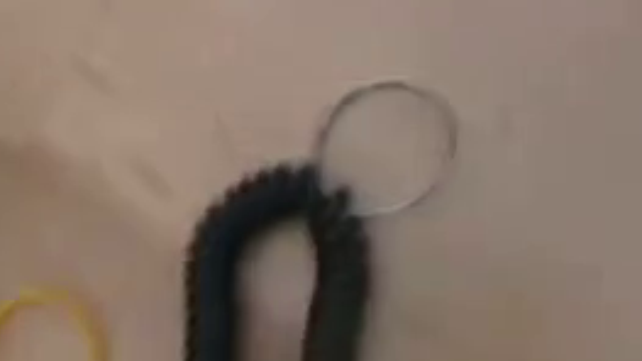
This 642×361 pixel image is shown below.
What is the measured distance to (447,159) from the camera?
0.142 m

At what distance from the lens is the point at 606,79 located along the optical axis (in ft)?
0.458

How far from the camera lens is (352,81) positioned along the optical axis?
0.147 meters

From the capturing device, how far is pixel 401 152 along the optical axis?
0.470 feet

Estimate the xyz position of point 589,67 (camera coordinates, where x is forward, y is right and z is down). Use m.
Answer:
(0.140, 0.043, -0.018)

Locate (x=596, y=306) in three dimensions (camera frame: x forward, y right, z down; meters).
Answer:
(0.134, 0.044, 0.021)

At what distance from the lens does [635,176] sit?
0.447ft

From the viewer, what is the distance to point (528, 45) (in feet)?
0.468

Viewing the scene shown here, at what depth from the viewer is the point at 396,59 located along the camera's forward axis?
14.6cm

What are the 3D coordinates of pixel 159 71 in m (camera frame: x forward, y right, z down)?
(0.154, -0.031, -0.021)

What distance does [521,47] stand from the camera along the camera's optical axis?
0.143m

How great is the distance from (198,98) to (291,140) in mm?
20

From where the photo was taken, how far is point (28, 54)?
0.522ft

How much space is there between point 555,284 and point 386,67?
0.155 ft

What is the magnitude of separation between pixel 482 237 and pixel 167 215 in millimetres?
57

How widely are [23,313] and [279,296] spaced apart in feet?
0.173

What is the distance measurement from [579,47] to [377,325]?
5.7 cm

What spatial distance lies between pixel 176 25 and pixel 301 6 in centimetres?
2.4
